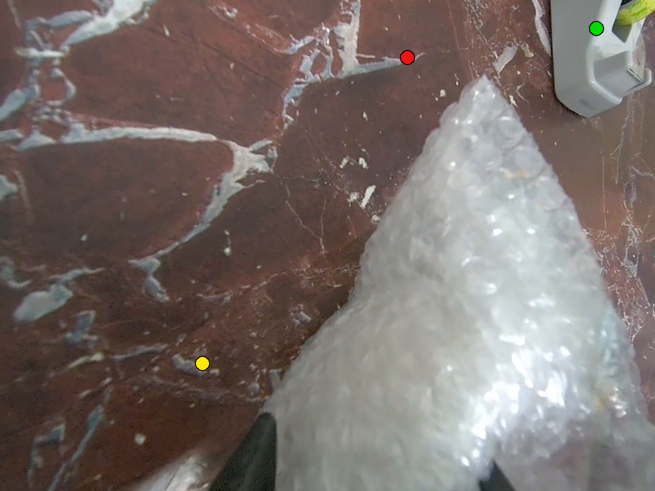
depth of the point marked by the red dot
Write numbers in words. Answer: eighteen centimetres
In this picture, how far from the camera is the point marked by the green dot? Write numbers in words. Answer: twenty-two centimetres
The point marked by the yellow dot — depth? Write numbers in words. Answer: thirteen centimetres
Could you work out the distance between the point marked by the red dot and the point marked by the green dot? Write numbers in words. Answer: fifteen centimetres
